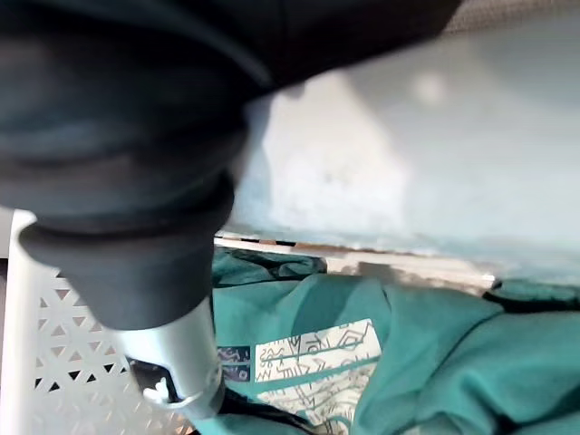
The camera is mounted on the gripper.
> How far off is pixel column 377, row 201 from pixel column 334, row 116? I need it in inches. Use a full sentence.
The straight-line distance between pixel column 334, row 116 and pixel column 377, row 201 is 0.9 inches.
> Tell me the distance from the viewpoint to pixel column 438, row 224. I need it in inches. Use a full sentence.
Relative to the camera, pixel column 438, row 224 sits at a depth of 2.5 inches.
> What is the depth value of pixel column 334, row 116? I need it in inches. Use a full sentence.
From where the picture was taken, pixel column 334, row 116 is about 2.3 inches away.
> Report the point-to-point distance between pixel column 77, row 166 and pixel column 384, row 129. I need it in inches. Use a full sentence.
The actual distance between pixel column 77, row 166 and pixel column 384, row 129 is close to 2.2 inches.
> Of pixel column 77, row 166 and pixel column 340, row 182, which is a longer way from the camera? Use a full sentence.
Between pixel column 77, row 166 and pixel column 340, row 182, the more distant from the lens is pixel column 340, row 182.
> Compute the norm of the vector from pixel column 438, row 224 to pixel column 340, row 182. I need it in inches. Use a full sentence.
Between pixel column 438, row 224 and pixel column 340, row 182, the distance is 1.0 inches.
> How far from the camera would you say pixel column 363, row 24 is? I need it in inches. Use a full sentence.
Pixel column 363, row 24 lies at roughly 2.8 inches from the camera.
